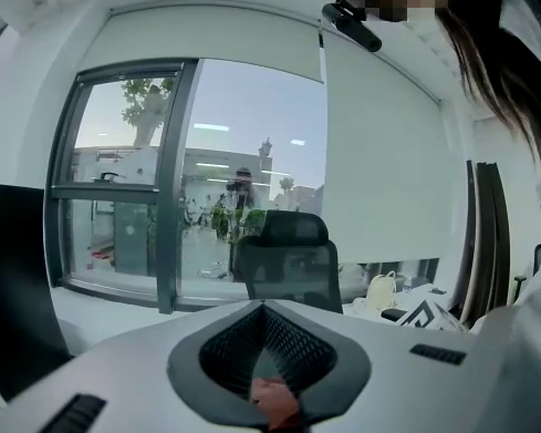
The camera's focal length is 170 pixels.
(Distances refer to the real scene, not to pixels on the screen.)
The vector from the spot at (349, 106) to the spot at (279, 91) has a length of 497 millimetres.
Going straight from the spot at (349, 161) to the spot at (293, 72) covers 688 millimetres.
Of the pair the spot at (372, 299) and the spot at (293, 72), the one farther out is the spot at (372, 299).
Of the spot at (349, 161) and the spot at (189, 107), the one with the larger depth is the spot at (349, 161).
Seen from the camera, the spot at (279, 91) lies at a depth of 919 millimetres.
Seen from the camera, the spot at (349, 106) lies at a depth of 997 millimetres.
